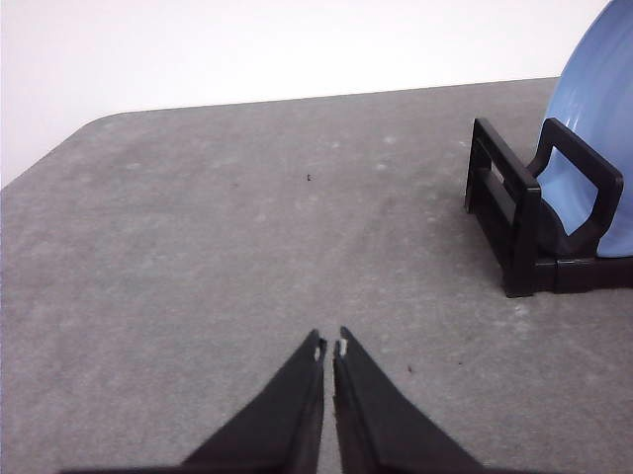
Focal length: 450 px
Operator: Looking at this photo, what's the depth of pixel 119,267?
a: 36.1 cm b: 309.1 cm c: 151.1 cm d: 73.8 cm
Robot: a
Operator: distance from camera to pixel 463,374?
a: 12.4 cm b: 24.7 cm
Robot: b
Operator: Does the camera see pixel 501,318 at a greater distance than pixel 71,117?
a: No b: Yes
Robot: a
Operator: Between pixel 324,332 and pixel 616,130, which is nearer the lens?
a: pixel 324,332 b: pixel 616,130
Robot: a
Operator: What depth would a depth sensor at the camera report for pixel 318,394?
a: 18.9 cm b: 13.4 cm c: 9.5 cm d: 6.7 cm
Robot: c
